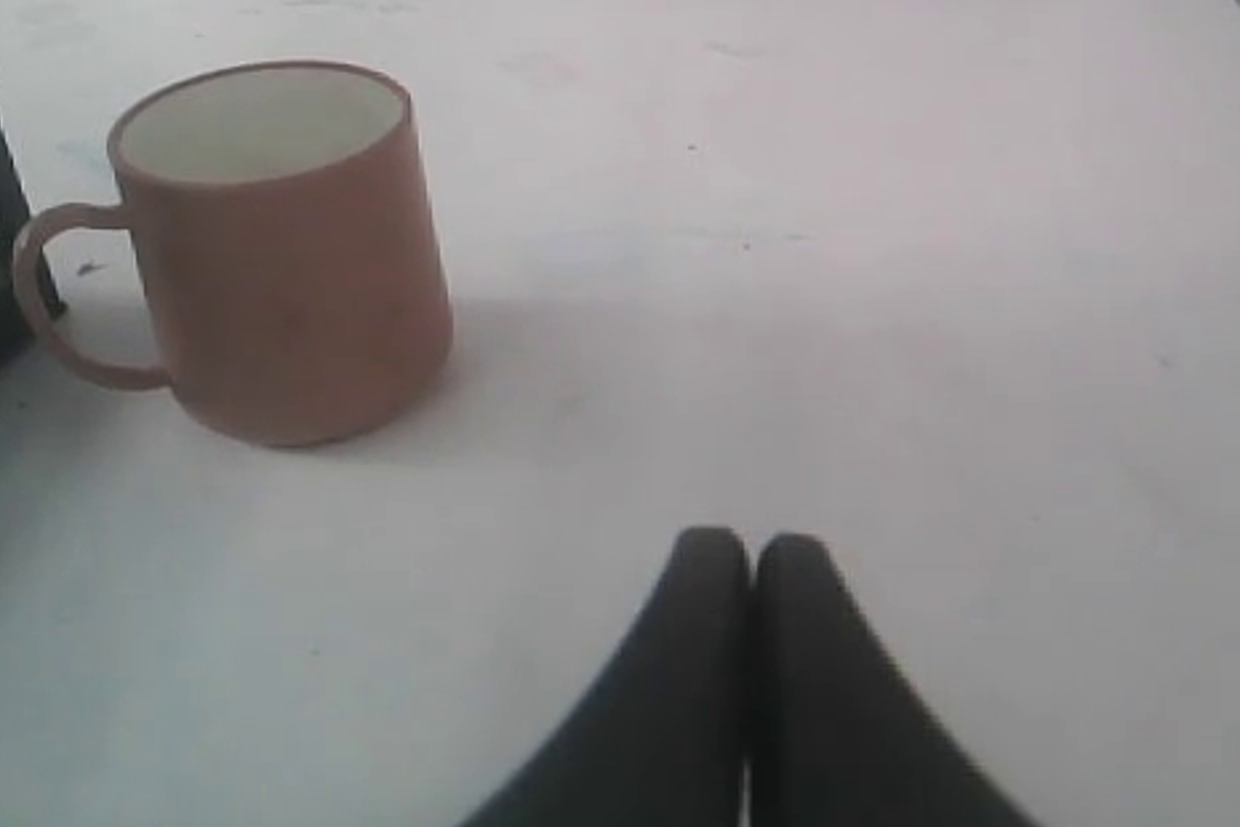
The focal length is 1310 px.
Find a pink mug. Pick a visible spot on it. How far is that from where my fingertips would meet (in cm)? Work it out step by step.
Where the fingertips would meet: at (742, 629), depth: about 12.0 cm
Pink mug: at (273, 252), depth: about 35.2 cm
Forward = object depth - fingertip depth = 35.2 - 12.0 = 23.2 cm
Right of the fingertips: about -12.6 cm
Down from the fingertips: about -4.0 cm
Straight-line distance = sqrt(forward^2 + right^2 + down^2) = sqrt(23.2^2 + (-12.6)^2 + (-4.0)^2) = 26.7 cm
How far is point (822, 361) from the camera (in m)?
0.428
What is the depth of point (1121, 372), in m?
0.422
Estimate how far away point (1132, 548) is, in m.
0.356
